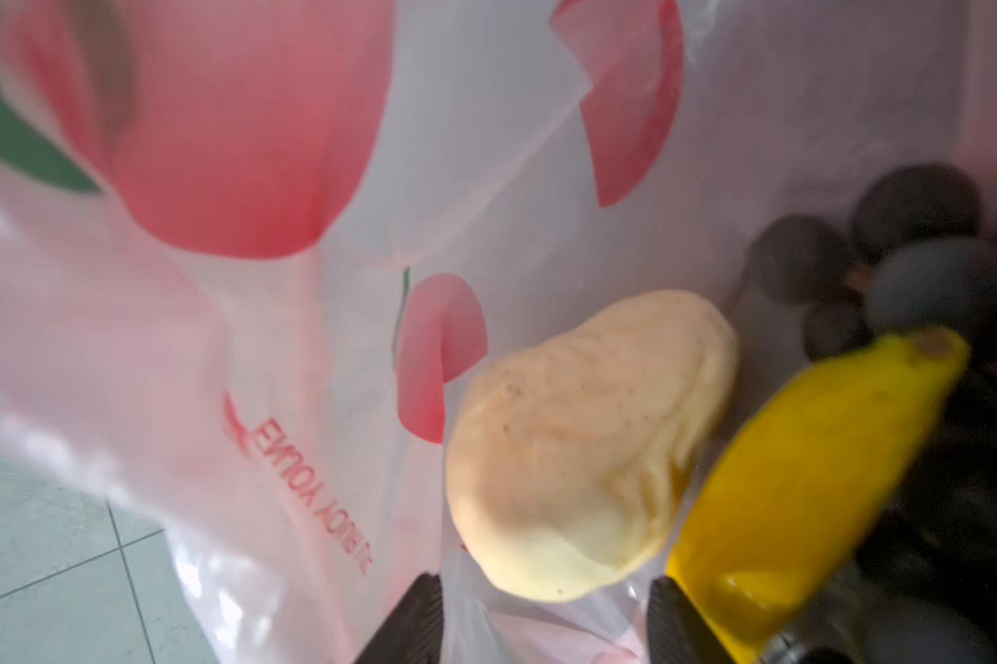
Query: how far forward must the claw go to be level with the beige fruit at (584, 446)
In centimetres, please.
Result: 2.0 centimetres
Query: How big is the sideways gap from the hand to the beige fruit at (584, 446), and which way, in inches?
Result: 0.4 inches to the right
